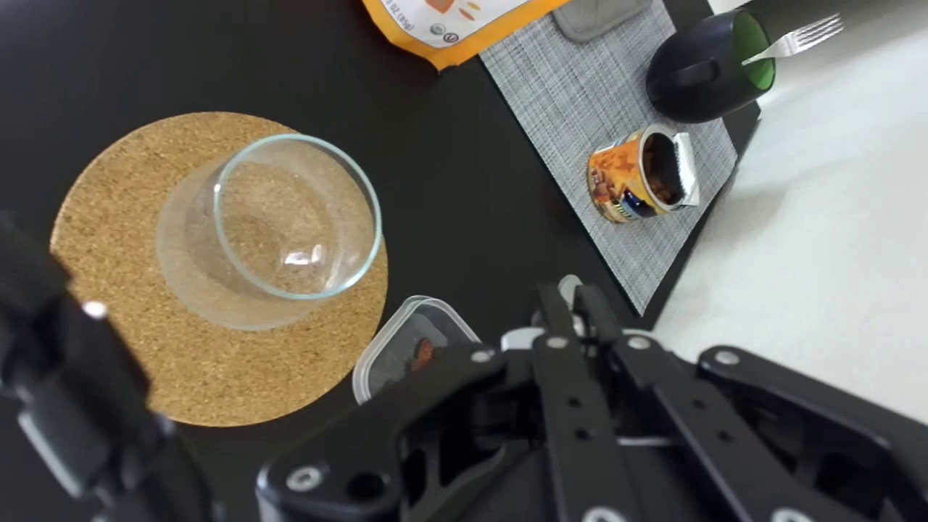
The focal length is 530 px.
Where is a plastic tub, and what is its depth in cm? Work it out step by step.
Position in the image: (434, 322)
Edges: (355, 366), (457, 313)
Size in pixels = sqrt((457 - 355)^2 + (366 - 313)^2) = 115 px
Real size ≈ 7.9 cm
Distance from the camera = focal length * real size / size in pixels = 530 * 7.9 / 115 = 36.4 cm
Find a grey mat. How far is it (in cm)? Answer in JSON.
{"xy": [565, 94], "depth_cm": 51.8}
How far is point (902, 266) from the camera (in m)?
0.446
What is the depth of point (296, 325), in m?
0.325
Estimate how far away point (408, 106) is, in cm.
40.5
